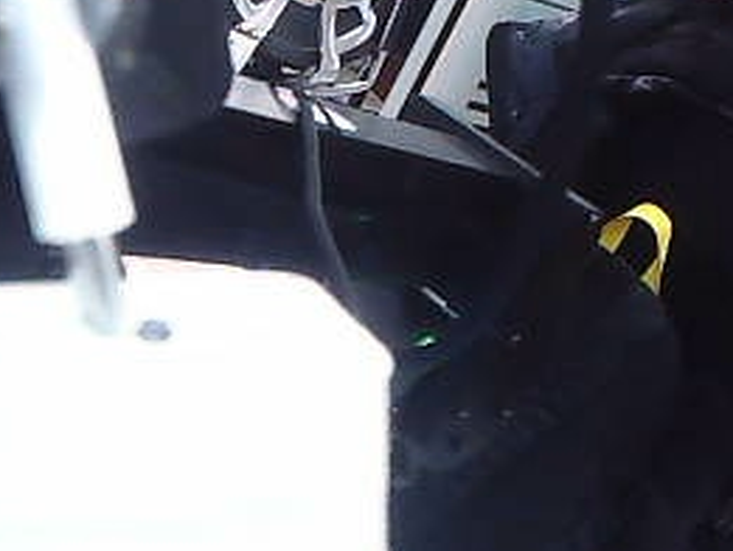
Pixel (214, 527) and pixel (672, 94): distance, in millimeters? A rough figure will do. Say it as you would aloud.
one thousand ninety-nine millimetres
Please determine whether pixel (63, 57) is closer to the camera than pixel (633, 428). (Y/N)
Y
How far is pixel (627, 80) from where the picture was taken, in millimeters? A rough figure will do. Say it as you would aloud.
one thousand one hundred thirty-nine millimetres
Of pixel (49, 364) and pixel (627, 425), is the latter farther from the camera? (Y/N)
Y
